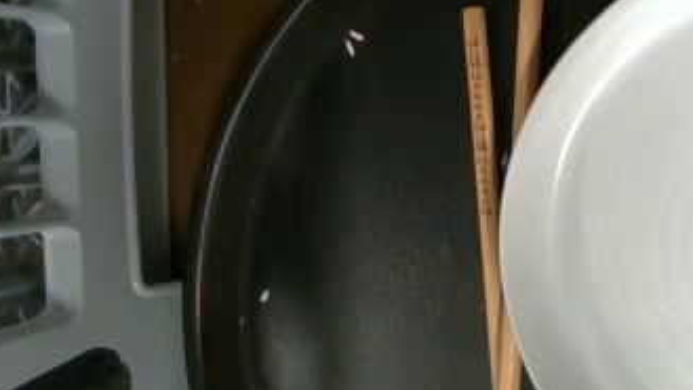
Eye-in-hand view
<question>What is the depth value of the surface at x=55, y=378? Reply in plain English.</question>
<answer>The depth is 8.9 cm.</answer>
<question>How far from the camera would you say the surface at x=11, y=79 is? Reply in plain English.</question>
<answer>About 26.8 cm from the camera.</answer>
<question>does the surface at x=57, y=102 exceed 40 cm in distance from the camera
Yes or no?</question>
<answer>No</answer>
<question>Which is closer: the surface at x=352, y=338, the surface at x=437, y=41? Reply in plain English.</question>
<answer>The closer one is the surface at x=437, y=41.</answer>
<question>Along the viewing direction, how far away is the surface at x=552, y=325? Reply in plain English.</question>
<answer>22.5 cm or so.</answer>
